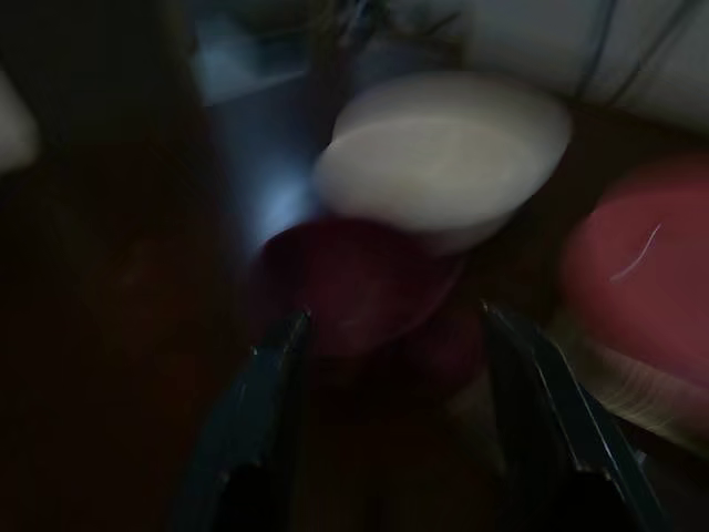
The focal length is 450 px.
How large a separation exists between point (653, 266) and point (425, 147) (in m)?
0.20

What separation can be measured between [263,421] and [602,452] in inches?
1.94

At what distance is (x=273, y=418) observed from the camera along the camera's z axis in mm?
68

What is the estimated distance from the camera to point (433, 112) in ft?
1.25

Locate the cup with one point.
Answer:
(366,283)

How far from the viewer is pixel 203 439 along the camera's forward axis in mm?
67

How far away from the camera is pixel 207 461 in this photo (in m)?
0.06

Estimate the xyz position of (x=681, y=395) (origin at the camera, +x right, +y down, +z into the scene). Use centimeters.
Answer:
(15.4, 6.2, 21.0)

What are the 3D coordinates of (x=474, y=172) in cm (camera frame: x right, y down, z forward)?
(9.8, -7.6, 37.0)

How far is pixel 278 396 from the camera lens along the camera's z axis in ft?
0.24

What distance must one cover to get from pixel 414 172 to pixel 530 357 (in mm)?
308

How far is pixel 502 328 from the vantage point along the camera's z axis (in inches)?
3.60

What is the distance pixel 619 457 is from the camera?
0.06 m

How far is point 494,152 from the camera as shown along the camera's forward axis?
1.202 ft
